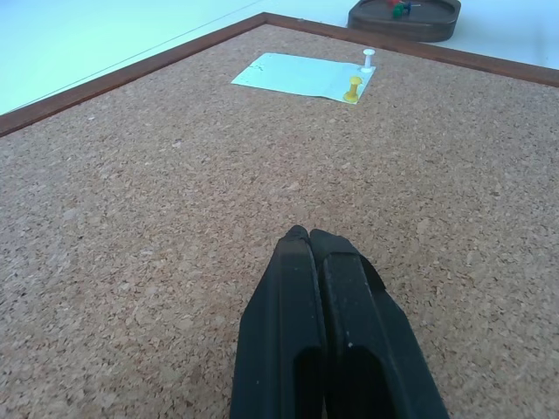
Seen from the camera, the spot at (439, 282) lies at a depth of 10.3 cm.
The depth of the spot at (214, 381) is 8.5 cm.
The distance from the spot at (189, 202) to the spot at (362, 22) is 24.3 cm.
